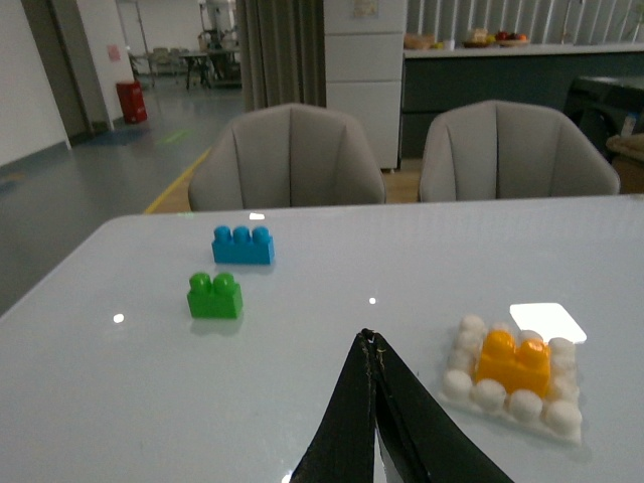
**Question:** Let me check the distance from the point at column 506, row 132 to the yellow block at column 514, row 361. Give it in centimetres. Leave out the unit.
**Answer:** 78.1

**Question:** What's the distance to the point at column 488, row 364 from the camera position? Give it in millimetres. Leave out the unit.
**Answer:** 399

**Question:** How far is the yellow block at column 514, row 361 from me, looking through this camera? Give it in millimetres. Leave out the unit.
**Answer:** 390

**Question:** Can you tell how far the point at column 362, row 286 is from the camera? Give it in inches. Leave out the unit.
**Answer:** 23.7

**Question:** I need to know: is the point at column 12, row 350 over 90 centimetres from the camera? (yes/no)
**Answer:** no

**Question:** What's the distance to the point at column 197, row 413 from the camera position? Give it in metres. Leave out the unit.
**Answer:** 0.407

